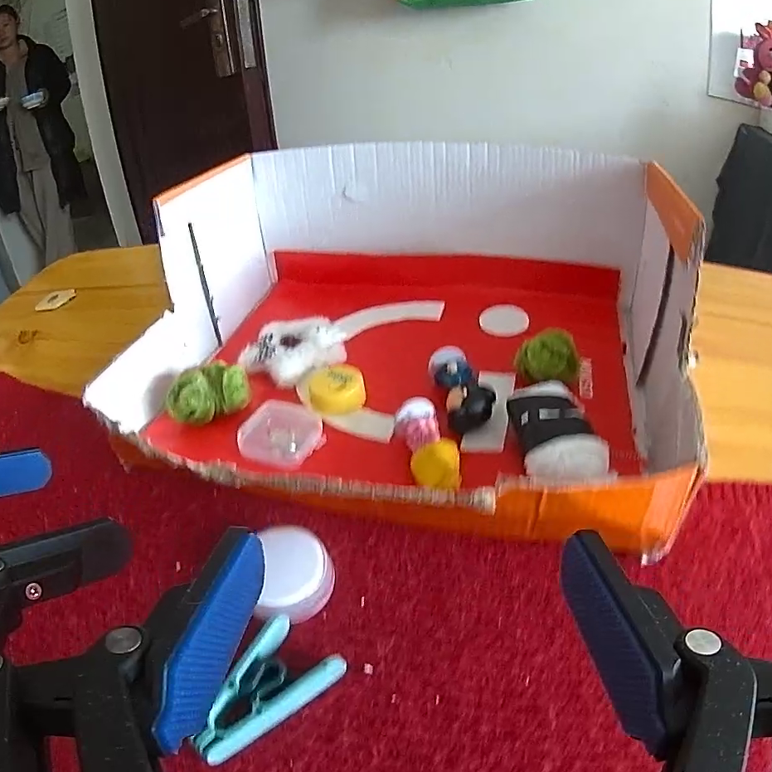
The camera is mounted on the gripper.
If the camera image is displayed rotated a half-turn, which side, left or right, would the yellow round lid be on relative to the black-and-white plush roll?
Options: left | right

right

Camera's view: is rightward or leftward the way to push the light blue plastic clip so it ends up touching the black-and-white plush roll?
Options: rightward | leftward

rightward

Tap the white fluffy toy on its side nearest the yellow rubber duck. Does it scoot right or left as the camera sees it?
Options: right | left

left

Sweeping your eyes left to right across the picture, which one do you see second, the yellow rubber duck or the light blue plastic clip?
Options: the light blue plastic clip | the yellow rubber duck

the yellow rubber duck

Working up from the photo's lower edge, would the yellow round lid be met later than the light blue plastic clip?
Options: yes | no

yes

